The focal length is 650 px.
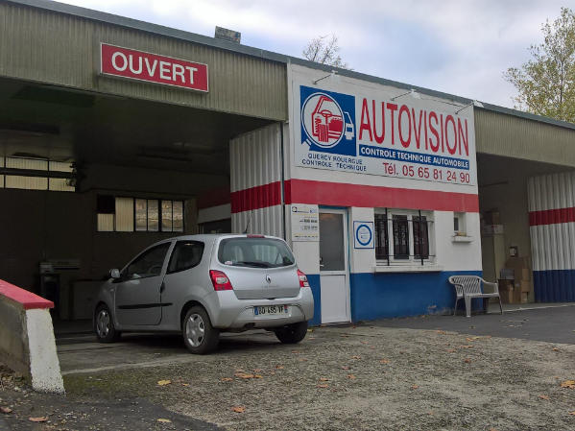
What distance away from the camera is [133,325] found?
9309mm

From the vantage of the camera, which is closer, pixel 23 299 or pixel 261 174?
pixel 23 299

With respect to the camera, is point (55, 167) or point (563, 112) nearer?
point (55, 167)

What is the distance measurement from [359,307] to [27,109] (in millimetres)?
7184

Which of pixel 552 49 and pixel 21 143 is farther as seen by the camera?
pixel 552 49

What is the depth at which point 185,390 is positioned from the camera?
5.94 m

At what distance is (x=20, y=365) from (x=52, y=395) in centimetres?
43

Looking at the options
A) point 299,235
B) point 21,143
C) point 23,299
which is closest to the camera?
point 23,299

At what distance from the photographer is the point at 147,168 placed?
60.2 feet

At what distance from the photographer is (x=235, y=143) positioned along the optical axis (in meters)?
13.3

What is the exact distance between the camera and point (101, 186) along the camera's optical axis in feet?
58.0

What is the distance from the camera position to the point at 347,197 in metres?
12.6

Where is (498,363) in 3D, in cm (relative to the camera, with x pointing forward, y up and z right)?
(746, -172, 245)

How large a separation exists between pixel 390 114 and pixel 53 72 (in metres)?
6.83

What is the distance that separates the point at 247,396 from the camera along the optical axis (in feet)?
18.9

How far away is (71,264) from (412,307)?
8.98 meters

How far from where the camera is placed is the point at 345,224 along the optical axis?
12.7 m

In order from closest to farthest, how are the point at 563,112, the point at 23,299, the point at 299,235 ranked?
the point at 23,299 → the point at 299,235 → the point at 563,112

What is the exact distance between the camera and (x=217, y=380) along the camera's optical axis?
637 cm

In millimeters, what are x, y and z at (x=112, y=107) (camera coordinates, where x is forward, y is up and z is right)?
(11928, 1934, -3135)

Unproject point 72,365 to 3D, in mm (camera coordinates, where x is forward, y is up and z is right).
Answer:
(7250, -1632, -2338)

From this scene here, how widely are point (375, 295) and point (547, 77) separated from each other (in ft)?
80.8

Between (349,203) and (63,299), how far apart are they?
335 inches
